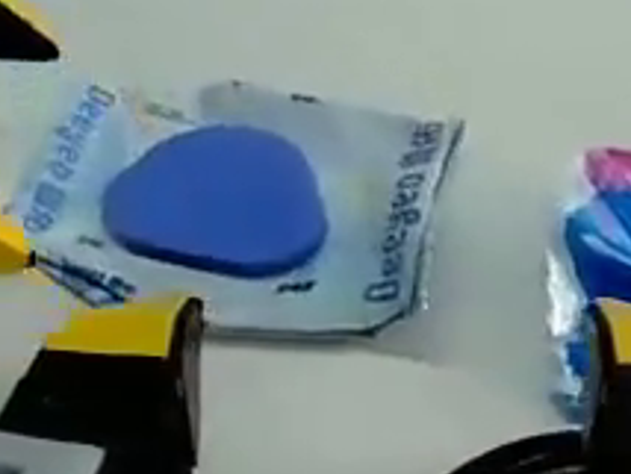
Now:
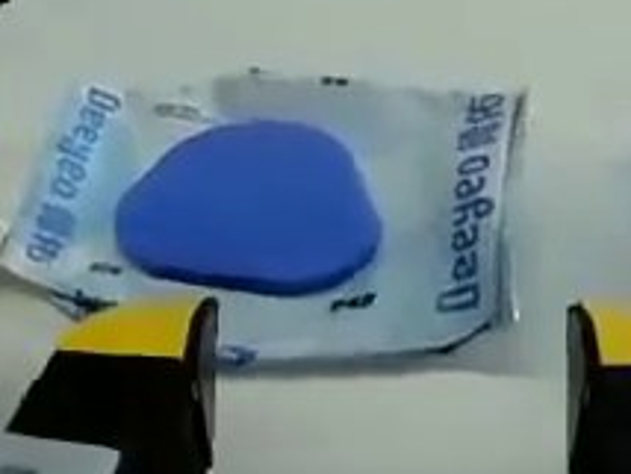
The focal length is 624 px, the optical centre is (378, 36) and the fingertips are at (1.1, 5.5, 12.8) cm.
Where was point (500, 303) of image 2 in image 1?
[413, 297]
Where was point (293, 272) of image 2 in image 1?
[248, 256]
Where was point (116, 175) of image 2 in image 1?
[106, 162]
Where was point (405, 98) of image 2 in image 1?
[362, 118]
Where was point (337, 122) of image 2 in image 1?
[301, 133]
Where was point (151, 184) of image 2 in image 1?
[137, 173]
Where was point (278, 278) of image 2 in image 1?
[236, 260]
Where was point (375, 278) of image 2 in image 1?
[317, 268]
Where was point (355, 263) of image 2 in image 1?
[302, 254]
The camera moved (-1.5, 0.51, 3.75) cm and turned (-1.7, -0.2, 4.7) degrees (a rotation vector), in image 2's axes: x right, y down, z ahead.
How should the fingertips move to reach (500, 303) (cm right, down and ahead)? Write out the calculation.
In image 1: (413, 297)
Lens distortion: too large to triangulate
Estimated depth ≈ 16.3 cm
Right of the camera ≈ 3.4 cm
Down from the camera ≈ 7.6 cm
Offset = (right, down, depth) - fingertips = (3.4, 7.6, 16.3) - (1.1, 5.5, 12.8) = (2.3, 2.1, 3.5) cm
Between the fingers? no
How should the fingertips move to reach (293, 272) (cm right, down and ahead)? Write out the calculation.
In image 1: (248, 256)
Lens distortion: too large to triangulate
Estimated depth ≈ 20.2 cm
Right of the camera ≈ -2.9 cm
Down from the camera ≈ 8.1 cm
Offset = (right, down, depth) - fingertips = (-2.9, 8.1, 20.2) - (1.1, 5.5, 12.8) = (-4.0, 2.6, 7.4) cm
Between the fingers? no
